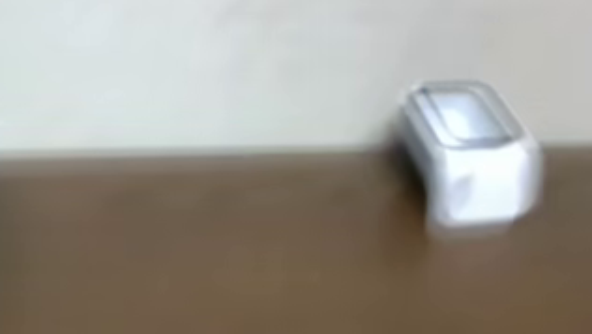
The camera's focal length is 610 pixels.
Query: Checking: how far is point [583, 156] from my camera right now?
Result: Close to 706 mm.
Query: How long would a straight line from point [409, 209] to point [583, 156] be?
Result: 265 mm
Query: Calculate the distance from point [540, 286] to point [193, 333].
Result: ~260 mm
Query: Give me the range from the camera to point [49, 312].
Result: 390 mm, roughly.
